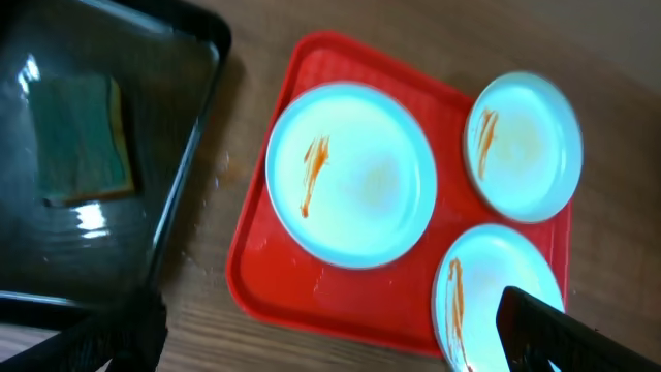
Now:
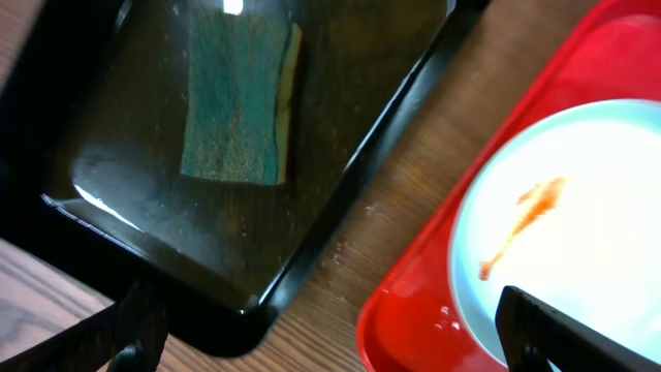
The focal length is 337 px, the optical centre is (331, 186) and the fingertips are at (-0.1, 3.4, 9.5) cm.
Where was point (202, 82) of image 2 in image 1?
[44, 130]
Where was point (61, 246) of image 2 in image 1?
out of view
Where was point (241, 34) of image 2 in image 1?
[72, 91]
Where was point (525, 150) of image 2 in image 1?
[293, 126]
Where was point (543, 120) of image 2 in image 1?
[293, 103]
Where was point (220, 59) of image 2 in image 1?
[57, 112]
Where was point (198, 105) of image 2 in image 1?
[44, 143]
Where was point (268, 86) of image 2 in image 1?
[100, 116]
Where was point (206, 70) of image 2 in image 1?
[45, 122]
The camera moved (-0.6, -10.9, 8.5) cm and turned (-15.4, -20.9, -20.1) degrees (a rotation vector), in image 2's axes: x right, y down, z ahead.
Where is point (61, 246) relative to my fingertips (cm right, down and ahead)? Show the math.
In image 1: out of view, so can't triangulate
Depth ~ 20.2 cm
Right of the camera ~ -16.4 cm
Down from the camera ~ 3.6 cm
From the fingertips = (right, down, depth) - fingertips = (-16.4, 3.6, 20.2) - (-0.1, 3.4, 9.5) = (-16.3, 0.2, 10.7) cm
Between the fingers? no
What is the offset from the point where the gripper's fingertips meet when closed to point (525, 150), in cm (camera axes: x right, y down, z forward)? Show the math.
In image 1: (293, 126)
Lens distortion: small
Corrected for the turn = (293, 126) rotated by (15.4, 20.9, 20.1) degrees = (463, 34)
Disparity in y = 34 - 150 = -116 px
Pixels from centre = 34 - 186 = -152 px
Depth = (focal length * move down - pixels from centre * move ahead) / disparity = (337 * (-10.9) - (-152) * 8.5) / (-116) = (-3673.3 - (-1292)) / (-116) = -2381.3 / (-116) = 20.5 cm
Right of the camera = (x - centre x) * depth / focal length = (525 - 331) * 20.5 / 337 = 11.8 cm
Down from the camera = (y - centre y) * depth / focal length = (150 - 186) * 20.5 / 337 = -2.2 cm
From the fingertips = (right, down, depth) - fingertips = (11.8, -2.2, 20.5) - (-0.1, 3.4, 9.5) = (11.9, -5.6, 11.0) cm
Between the fingers? no
